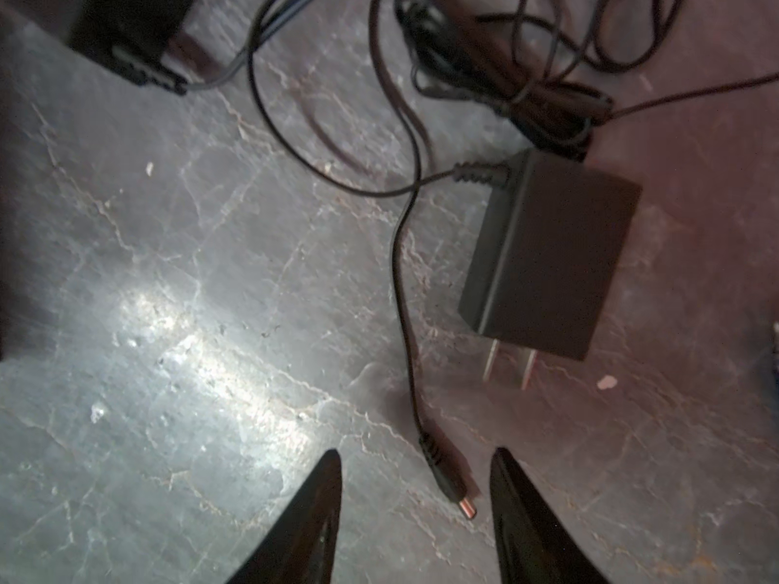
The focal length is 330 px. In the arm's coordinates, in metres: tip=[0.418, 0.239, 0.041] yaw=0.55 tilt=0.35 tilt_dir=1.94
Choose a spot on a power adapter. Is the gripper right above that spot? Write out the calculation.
Power adapter: pixel (561, 209)
Where the gripper would land: (402, 419)
Offset right in the picture ≈ 0.042 m
Offset up in the picture ≈ 0.068 m
Picture right, in the arm's axes = (cos(yaw), sin(yaw)) = (cos(0.55), sin(0.55)) = (0.853, 0.523)
Picture up, in the arm's axes = (-sin(yaw), cos(yaw)) = (-0.523, 0.853)
Move = offset right * picture right + offset up * picture up = 0.042 * (0.853, 0.523) + 0.068 * (-0.523, 0.853) = (0.000, 0.080) m
New position = tip + move = (0.418, 0.239) + (0.000, 0.080) = (0.418, 0.319) m
Length of the move = sqrt(0.000^2 + 0.080^2) = 0.080 m
Lined up (within 0.02 m)? 0.080 >= 0.02, so no
